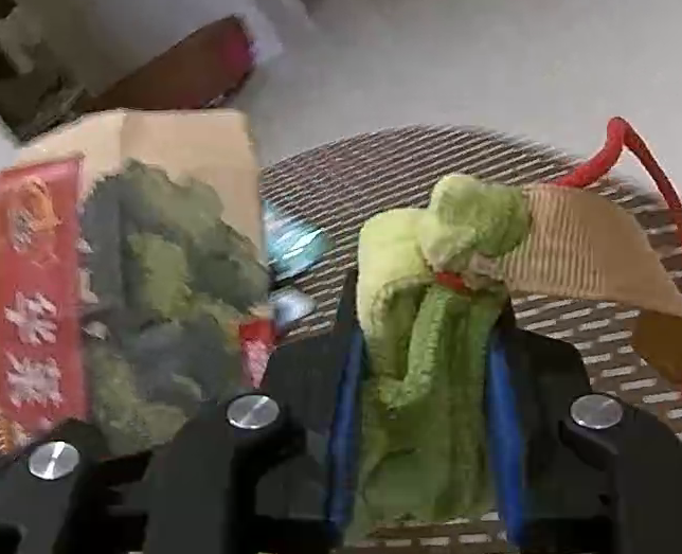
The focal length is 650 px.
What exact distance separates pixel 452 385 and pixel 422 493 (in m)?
0.020

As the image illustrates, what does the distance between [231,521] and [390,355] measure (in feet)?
0.155

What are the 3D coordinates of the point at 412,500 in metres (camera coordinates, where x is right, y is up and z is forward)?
(0.011, -0.039, 0.110)

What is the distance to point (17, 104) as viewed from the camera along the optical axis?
3.871m

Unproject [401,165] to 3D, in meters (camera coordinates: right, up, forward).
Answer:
(0.042, 0.076, 0.443)

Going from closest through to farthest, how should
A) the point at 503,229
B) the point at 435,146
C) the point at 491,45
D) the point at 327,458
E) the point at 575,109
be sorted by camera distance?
1. the point at 327,458
2. the point at 503,229
3. the point at 435,146
4. the point at 575,109
5. the point at 491,45

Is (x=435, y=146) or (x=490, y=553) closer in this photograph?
(x=490, y=553)

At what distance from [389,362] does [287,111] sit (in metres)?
2.718

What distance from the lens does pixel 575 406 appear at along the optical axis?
86mm

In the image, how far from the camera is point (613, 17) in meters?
1.728

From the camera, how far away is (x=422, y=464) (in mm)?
111

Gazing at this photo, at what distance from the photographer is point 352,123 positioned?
7.471 feet

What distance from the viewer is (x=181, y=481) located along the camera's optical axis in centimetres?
7.7

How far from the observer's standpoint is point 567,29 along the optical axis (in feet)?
6.037

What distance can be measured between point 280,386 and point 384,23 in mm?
2945

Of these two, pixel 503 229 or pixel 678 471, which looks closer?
pixel 678 471

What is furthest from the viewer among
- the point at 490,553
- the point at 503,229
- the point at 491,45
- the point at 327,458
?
the point at 491,45

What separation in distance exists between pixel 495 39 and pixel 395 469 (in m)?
2.196

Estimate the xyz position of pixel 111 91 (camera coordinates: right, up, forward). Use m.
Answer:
(-1.386, 1.037, 3.623)

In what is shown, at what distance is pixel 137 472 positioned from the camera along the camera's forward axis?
87 mm

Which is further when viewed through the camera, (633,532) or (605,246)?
(605,246)

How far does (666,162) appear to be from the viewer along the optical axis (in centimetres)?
125.2
